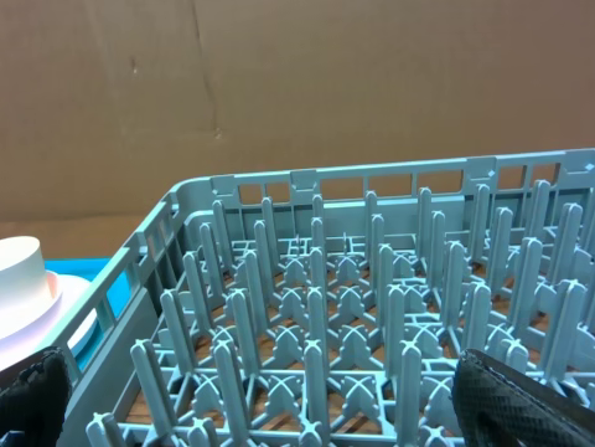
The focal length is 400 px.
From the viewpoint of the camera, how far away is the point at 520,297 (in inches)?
12.61

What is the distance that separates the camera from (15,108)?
575 millimetres

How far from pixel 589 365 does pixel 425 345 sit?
0.353ft

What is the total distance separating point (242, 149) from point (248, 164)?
24mm

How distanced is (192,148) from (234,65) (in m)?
0.135

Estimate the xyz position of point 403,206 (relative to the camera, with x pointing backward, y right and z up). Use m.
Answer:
(-0.450, 0.114, 0.018)

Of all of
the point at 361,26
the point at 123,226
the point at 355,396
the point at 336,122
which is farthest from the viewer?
the point at 123,226

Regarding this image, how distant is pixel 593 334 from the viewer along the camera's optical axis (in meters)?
0.329

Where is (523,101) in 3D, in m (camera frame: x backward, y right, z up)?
(-0.533, 0.284, 0.155)

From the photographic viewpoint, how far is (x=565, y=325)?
28.0 centimetres

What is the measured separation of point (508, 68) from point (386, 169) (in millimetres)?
227

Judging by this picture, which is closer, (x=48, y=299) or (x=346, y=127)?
(x=48, y=299)

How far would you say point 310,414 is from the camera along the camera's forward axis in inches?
9.74

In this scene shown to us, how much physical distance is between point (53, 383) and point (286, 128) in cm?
51.1

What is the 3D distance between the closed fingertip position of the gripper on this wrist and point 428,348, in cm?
24.9

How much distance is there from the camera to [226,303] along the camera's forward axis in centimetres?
39.0

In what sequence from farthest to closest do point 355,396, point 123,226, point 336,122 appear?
point 123,226 > point 336,122 > point 355,396

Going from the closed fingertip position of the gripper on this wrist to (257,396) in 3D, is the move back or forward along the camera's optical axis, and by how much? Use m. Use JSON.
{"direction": "forward", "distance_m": 0.212}

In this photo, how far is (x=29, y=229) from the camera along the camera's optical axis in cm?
63.7

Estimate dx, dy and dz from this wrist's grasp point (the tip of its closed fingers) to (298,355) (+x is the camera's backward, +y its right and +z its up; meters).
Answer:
(-0.231, 0.009, -0.072)

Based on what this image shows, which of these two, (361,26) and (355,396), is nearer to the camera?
(355,396)

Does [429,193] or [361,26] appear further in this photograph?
[361,26]

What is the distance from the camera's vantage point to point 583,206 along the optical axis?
40.7 centimetres

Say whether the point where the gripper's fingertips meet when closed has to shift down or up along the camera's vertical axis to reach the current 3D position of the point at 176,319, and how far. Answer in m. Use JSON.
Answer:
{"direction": "down", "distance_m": 0.036}

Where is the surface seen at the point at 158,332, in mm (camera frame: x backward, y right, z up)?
(-351, -126, -97)

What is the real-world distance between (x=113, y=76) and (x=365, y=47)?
0.346 metres

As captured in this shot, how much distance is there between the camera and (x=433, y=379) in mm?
292
